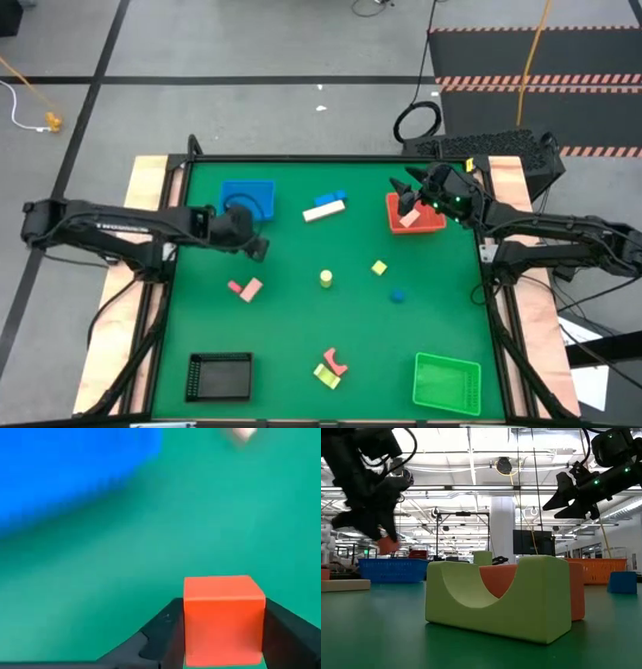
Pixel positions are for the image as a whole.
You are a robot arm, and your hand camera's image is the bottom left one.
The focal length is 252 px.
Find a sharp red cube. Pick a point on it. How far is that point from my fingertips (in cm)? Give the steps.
Where the fingertips would meet: at (220, 613), depth ≈ 11.0 cm
Sharp red cube: at (223, 620), depth ≈ 9.5 cm
Ahead = object depth - fingertip depth = 9.5 - 11.0 = -1.5 cm
Right of the fingertips ≈ 0.0 cm
Down from the fingertips ≈ 0.0 cm
Straight-line distance = sqrt(ahead^2 + right^2 + down^2) = sqrt((-1.5)^2 + 0.0^2 + 0.0^2) = 1.5 cm
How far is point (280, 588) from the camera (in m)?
0.222
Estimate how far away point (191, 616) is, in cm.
9.3
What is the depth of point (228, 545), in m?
0.210
